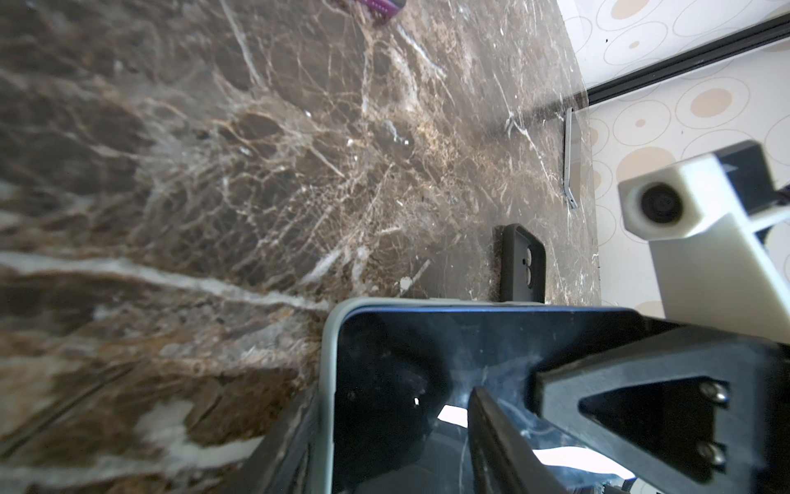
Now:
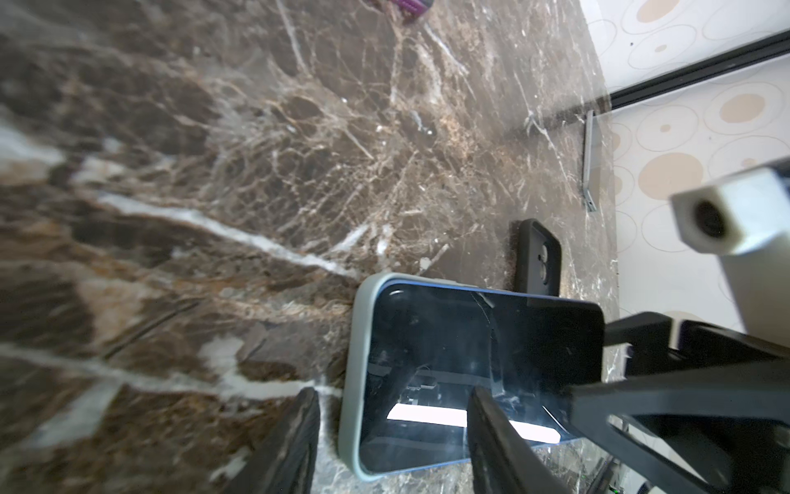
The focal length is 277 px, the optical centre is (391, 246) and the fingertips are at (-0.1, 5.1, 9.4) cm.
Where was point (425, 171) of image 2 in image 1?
[403, 184]
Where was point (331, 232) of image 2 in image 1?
[297, 263]
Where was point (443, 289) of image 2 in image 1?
[413, 312]
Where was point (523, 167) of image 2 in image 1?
[506, 170]
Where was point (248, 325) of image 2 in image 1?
[199, 384]
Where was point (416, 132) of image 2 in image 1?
[391, 143]
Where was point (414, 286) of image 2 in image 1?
[382, 312]
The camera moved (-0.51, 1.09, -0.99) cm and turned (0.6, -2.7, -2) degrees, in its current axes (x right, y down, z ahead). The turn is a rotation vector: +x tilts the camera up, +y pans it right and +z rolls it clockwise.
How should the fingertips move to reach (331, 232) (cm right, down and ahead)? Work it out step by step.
Same point in image 1: (297, 263)
Lens distortion: small
Without the rotation = (297, 263) rotated by (-0.6, 2.7, 2) degrees = (311, 263)
Shift in y = 263 - 232 = 31 px
Pixels from centre = 263 - 246 = 17 px
Depth = (focal length * move down - pixels from centre * move ahead) / shift = (277 * 1.09 - 17 * (-0.99)) / 31 = (301.93 - (-16.83)) / 31 = 318.76 / 31 = 10.3 cm
Right of the camera = (x - centre x) * depth / focal length = (331 - 391) * 10.3 / 277 = -2.2 cm
Down from the camera = (y - centre y) * depth / focal length = (232 - 246) * 10.3 / 277 = -0.5 cm
From the fingertips = (right, down, depth) - fingertips = (-2.2, -0.5, 10.3) - (-0.1, 5.1, 9.4) = (-2.1, -5.6, 0.9) cm
Between the fingers? no
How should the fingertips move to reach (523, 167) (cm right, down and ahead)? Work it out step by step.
Same point in image 1: (506, 170)
Lens distortion: small
Without the rotation = (506, 170) rotated by (-0.6, 2.7, 2) degrees = (524, 176)
Shift in y = 176 - 167 = 9 px, too small to triangulate
Depth by eye ~ 25.7 cm
Right of the camera ~ 12.3 cm
Down from the camera ~ -6.9 cm
From the fingertips = (right, down, depth) - fingertips = (12.3, -6.9, 25.7) - (-0.1, 5.1, 9.4) = (12.4, -12.0, 16.3) cm
Between the fingers? no
